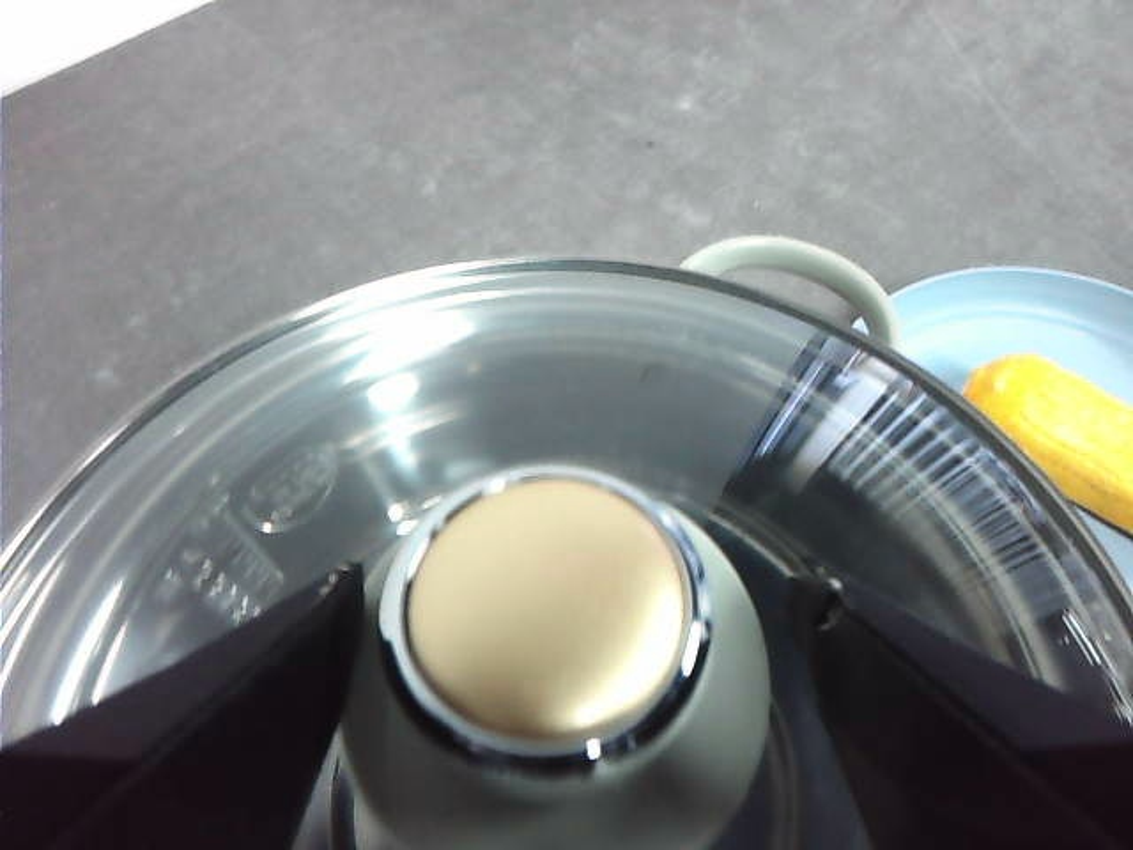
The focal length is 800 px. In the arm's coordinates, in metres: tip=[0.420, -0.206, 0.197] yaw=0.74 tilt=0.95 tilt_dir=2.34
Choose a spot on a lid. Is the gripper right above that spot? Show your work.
Lid: at (296, 455)
Where the gripper would land: (586, 619)
Error right in the picture ≈ -0.075 m
Error up in the picture ≈ 0.063 m
Picture right, in the arm's axes = (cos(yaw), sin(yaw)) = (cos(0.74), sin(0.74)) = (0.738, 0.674)
Picture up, in the arm's axes = (-sin(yaw), cos(yaw)) = (-0.674, 0.738)
Move = error right × picture right + error up × picture up = -0.075 × (0.738, 0.674) + 0.063 × (-0.674, 0.738) = (-0.098, -0.004) m
Target = tip + move = (0.420, -0.206) + (-0.098, -0.004) = (0.322, -0.210) m
Distance to move = √((-0.098)² + (-0.004)²) = 0.098 m
Lined up (within 0.02 m)? 0.098 ≥ 0.02, so no
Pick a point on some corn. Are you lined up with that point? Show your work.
Corn: at (1064, 420)
Where the gripper would land: (586, 619)
Error right in the picture ≈ 0.180 m
Error up in the picture ≈ 0.130 m
Picture right, in the arm's axes = (cos(yaw), sin(yaw)) = (cos(0.74), sin(0.74)) = (0.738, 0.674)
Picture up, in the arm's axes = (-sin(yaw), cos(yaw)) = (-0.674, 0.738)
Move = error right × picture right + error up × picture up = 0.180 × (0.738, 0.674) + 0.130 × (-0.674, 0.738) = (0.045, 0.217) m
Target = tip + move = (0.420, -0.206) + (0.045, 0.217) = (0.465, 0.011) m
Distance to move = √(0.045² + 0.217²) = 0.222 m
Lined up (within 0.02 m)? 0.222 ≥ 0.02, so no
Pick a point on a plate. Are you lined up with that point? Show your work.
Plate: at (969, 317)
Where the gripper would land: (586, 619)
Error right in the picture ≈ 0.171 m
Error up in the picture ≈ 0.203 m
Picture right, in the arm's axes = (cos(yaw), sin(yaw)) = (cos(0.74), sin(0.74)) = (0.738, 0.674)
Picture up, in the arm's axes = (-sin(yaw), cos(yaw)) = (-0.674, 0.738)
Move = error right × picture right + error up × picture up = 0.171 × (0.738, 0.674) + 0.203 × (-0.674, 0.738) = (-0.011, 0.265) m
Target = tip + move = (0.420, -0.206) + (-0.011, 0.265) = (0.409, 0.059) m
Distance to move = √((-0.011)² + 0.265²) = 0.265 m
Lined up (within 0.02 m)? 0.265 ≥ 0.02, so no
